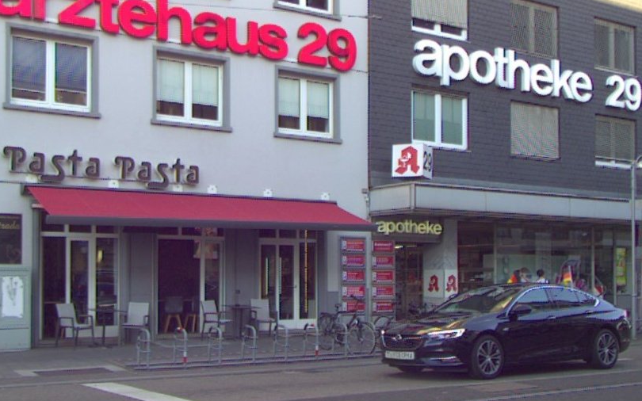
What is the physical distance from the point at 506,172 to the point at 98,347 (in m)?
14.1

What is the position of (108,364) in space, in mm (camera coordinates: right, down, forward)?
(-3612, 2667, 12827)

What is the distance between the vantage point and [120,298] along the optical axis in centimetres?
1657

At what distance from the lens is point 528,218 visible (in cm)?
2533

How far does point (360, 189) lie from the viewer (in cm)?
2092

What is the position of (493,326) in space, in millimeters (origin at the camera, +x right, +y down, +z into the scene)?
(2645, 1889, 12490)

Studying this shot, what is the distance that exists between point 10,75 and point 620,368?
12.5 metres

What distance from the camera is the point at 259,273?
75.2 ft

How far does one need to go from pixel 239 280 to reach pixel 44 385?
844 centimetres

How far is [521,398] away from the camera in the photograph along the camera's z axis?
909 cm

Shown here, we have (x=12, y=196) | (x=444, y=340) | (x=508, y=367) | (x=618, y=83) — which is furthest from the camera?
(x=618, y=83)

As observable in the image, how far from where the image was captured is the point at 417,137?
22274 mm

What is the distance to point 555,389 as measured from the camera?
9.83 metres

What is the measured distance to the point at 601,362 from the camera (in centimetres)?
1363

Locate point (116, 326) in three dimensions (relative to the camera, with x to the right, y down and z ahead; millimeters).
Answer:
(-4500, 2646, 16591)

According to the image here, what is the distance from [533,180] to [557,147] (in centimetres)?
151

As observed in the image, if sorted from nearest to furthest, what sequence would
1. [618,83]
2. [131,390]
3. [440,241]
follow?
[131,390] < [440,241] < [618,83]

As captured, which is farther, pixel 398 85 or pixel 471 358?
pixel 398 85

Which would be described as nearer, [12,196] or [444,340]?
[444,340]

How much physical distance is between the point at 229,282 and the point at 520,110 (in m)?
11.3

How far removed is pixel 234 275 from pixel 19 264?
5323mm

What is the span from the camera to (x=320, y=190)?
2011cm

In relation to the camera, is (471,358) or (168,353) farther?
(168,353)
